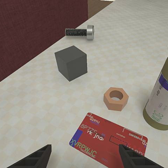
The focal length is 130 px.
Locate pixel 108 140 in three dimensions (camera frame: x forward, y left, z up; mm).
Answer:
(167, -31, -71)

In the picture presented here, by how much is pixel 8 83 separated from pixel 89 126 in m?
0.179

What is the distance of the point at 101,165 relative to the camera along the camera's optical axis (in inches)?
5.84

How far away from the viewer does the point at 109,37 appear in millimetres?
371

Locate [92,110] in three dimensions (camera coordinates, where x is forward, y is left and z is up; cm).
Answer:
(20.1, -1.3, -4.1)

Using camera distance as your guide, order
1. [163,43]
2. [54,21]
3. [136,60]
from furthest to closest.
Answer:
[54,21] > [163,43] > [136,60]

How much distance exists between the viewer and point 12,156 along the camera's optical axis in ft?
0.527

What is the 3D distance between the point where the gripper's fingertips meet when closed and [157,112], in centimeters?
9.6

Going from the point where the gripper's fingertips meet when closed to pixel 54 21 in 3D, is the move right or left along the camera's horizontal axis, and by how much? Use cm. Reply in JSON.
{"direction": "left", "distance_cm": 16.5}

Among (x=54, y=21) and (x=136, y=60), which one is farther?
(x=54, y=21)

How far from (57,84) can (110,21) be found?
33.9 centimetres

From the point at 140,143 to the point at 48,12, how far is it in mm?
718

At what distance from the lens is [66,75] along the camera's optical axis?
9.74 inches

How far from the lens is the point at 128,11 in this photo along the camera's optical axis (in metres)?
0.531

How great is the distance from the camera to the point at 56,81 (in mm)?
251

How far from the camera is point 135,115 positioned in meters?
0.191

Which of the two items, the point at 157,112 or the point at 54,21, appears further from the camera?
the point at 54,21

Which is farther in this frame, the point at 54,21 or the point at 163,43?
the point at 54,21

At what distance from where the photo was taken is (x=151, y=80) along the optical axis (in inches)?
9.49

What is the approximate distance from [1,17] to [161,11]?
0.605 m

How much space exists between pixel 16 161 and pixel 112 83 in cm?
18.0

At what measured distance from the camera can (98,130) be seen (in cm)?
17.7

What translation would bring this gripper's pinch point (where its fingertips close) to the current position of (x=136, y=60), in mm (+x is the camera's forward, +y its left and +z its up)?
(163, -114, 113)

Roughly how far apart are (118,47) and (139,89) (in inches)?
5.66

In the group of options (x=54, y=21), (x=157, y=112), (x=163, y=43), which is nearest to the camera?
(x=157, y=112)

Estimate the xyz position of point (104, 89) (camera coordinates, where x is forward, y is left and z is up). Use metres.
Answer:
(0.230, -0.036, -0.010)
